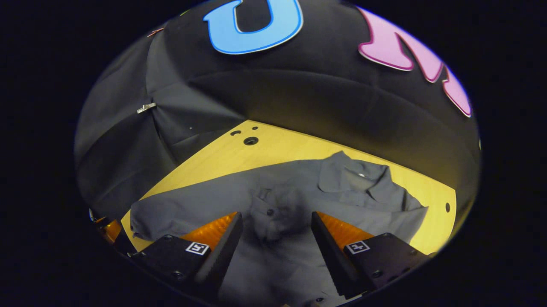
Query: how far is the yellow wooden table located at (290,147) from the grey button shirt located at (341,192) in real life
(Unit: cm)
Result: 23.9 centimeters
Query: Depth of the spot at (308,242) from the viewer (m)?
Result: 0.194 meters
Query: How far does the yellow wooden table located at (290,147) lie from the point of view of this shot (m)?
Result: 0.460 meters
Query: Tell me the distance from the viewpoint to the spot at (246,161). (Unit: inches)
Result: 16.6 inches
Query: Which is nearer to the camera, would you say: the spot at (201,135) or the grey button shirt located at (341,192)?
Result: the grey button shirt located at (341,192)
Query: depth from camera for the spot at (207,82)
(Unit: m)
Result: 0.455 meters
